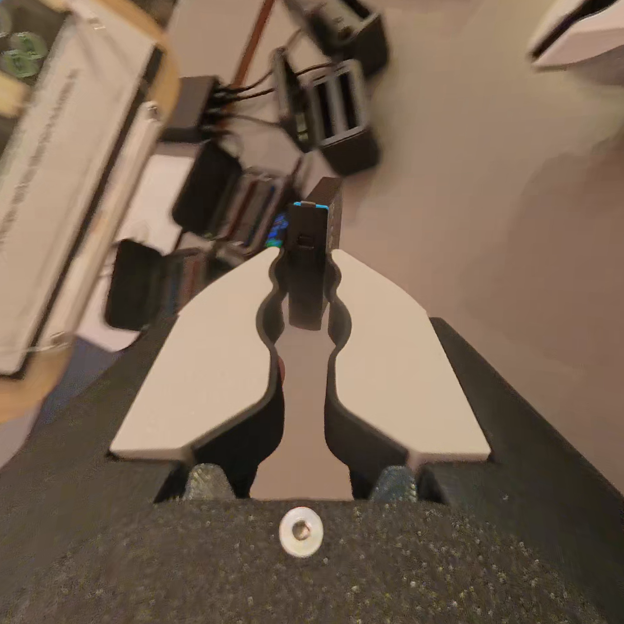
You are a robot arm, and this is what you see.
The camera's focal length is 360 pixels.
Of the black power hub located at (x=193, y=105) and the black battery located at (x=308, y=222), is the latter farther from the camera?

No.

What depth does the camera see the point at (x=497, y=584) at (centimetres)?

Around 4.8 centimetres.

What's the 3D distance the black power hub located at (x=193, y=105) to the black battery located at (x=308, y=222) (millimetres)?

Around 347 millimetres.

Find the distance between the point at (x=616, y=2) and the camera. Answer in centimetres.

Around 15.9 centimetres.

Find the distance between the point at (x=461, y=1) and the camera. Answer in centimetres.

Around 30.5 centimetres.

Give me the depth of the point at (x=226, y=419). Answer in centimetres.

Around 6.9 centimetres.

